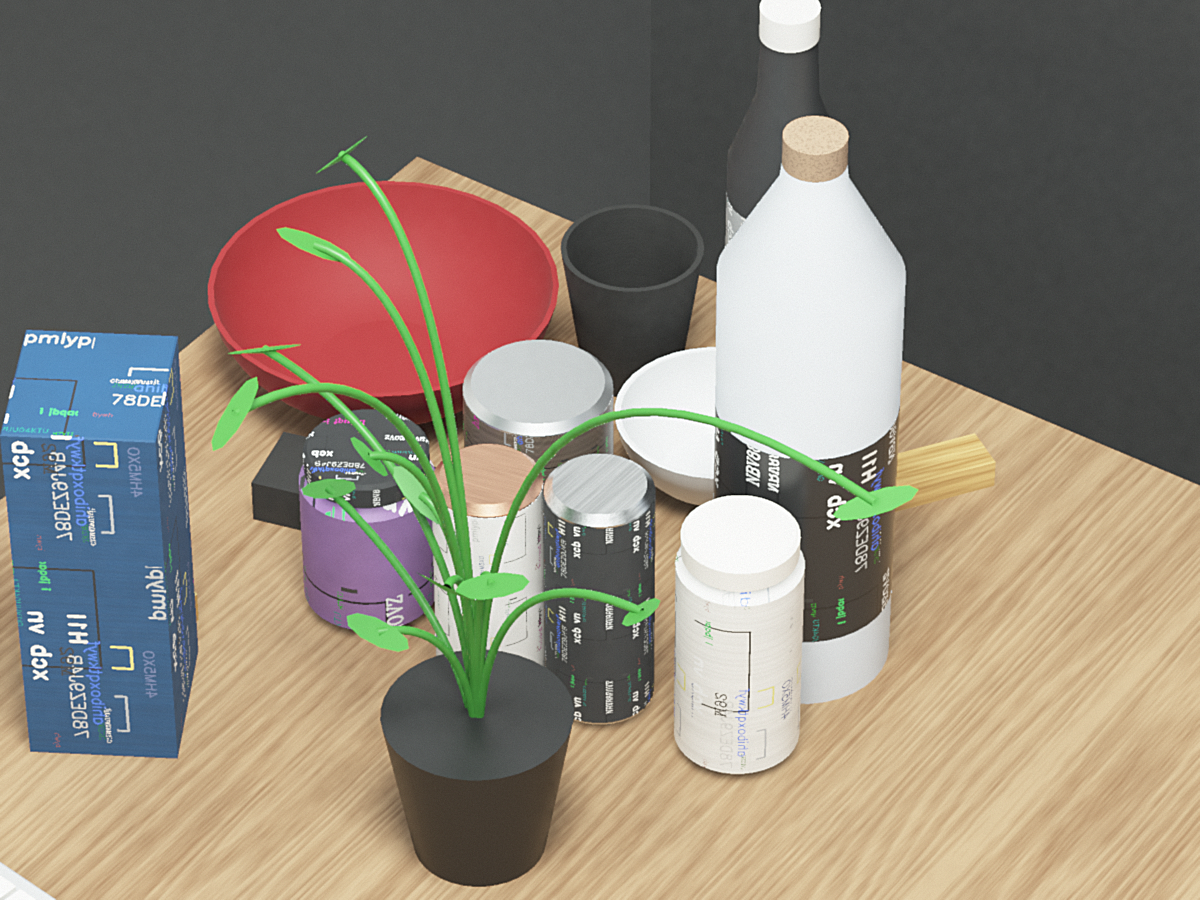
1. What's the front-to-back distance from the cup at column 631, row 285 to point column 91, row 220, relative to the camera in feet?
Approximately 3.9 ft.
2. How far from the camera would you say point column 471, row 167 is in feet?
Approximately 13.2 ft.
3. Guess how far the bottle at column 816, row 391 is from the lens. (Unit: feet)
Approximately 8.0 ft.
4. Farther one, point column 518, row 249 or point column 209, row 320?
Point column 209, row 320.
